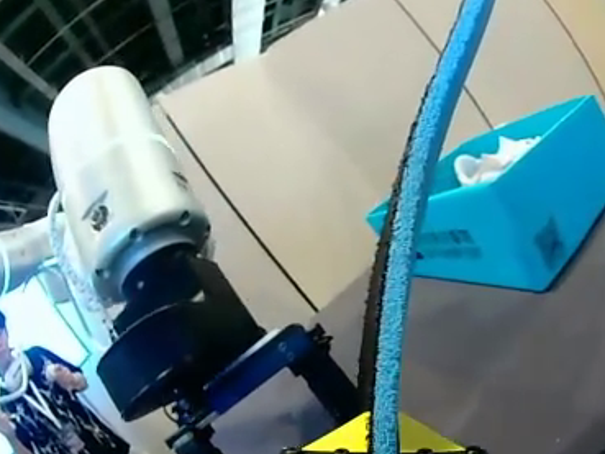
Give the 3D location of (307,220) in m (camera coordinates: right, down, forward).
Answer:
(0.023, -0.032, 1.708)

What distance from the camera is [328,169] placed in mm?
1814

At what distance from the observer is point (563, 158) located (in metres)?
0.320

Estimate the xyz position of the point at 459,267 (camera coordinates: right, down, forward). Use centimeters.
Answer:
(21.8, 5.4, 44.3)

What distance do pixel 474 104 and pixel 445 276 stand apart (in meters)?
1.649

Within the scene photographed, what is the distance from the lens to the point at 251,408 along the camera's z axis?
2.014 ft

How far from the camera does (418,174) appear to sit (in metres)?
0.077

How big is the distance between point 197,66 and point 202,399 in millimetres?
5648

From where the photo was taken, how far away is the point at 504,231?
0.316 m

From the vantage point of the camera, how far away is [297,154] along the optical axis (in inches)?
69.68

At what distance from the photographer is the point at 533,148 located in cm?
31.0

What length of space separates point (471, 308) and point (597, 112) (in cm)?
35.5

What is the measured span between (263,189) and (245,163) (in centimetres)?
16.1

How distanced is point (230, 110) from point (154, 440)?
179.2cm

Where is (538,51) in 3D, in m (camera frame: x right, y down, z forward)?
(1.265, -1.122, 1.494)

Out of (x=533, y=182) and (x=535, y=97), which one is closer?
(x=533, y=182)

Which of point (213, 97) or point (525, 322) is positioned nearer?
point (525, 322)

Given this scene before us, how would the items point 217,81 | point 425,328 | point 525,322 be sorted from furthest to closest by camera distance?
point 217,81 → point 425,328 → point 525,322

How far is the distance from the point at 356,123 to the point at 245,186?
26.97 inches

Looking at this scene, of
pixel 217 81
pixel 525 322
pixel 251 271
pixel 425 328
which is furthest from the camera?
pixel 217 81

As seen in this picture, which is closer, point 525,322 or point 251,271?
point 525,322

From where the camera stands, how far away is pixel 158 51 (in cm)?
431.1

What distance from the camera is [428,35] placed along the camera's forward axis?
1699 mm
